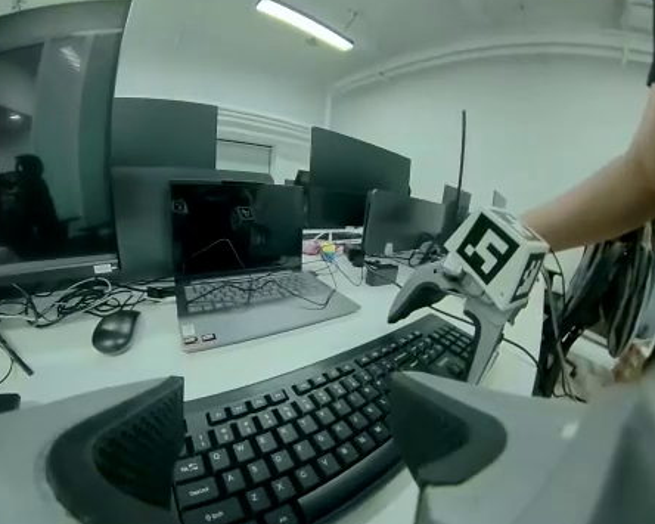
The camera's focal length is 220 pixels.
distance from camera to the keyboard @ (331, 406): 18.7 cm
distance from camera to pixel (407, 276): 69.7 cm
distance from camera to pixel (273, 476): 11.7 cm
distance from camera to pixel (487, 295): 21.2 cm
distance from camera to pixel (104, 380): 15.6 cm
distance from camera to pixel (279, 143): 348.6 cm
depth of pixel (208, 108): 51.7 cm
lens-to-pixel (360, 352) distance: 27.5 cm
